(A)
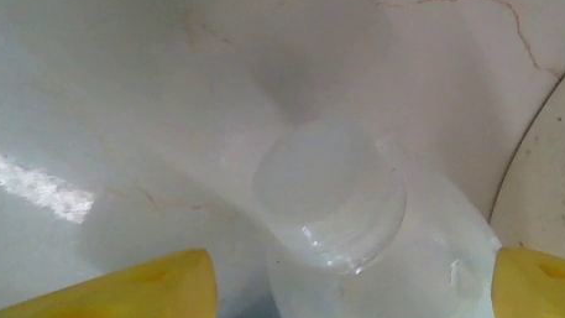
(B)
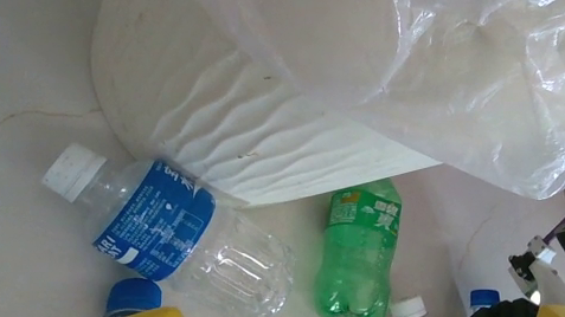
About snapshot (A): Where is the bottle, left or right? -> right
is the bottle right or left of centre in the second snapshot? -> left
